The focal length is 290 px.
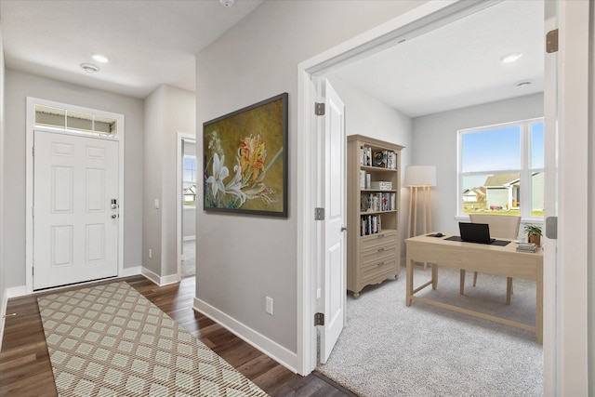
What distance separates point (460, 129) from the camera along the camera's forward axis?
4719 millimetres

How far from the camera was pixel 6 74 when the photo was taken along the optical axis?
10.5 feet

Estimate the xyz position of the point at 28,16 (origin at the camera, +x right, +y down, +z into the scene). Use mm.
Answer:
(-2152, -1457, 2291)

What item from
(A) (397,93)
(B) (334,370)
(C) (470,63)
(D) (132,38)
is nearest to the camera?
(B) (334,370)

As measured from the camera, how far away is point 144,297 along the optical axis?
3.19 m

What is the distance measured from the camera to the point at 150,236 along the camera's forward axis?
4047mm

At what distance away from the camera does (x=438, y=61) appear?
3123mm

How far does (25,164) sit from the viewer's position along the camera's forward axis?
11.0 feet

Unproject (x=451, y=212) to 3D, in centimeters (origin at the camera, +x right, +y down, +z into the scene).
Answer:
(258, 23, 480)

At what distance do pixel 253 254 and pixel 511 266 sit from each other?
2.14 meters

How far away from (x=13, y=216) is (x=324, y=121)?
12.4 ft

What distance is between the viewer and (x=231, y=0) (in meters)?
2.09

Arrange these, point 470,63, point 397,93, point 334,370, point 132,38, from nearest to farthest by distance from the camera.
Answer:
point 334,370, point 132,38, point 470,63, point 397,93

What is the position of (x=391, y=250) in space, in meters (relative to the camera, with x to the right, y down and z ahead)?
(1.26, 0.69, 3.81)

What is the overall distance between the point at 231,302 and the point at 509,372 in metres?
2.06

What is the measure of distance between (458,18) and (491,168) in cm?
405

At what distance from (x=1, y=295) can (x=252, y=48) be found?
3154 millimetres

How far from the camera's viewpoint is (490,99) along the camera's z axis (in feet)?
14.0

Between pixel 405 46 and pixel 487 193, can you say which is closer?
pixel 405 46

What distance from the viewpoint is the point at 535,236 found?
8.84 ft

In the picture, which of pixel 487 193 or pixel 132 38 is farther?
pixel 487 193

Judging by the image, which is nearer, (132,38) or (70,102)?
(132,38)

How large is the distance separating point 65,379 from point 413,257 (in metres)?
2.91
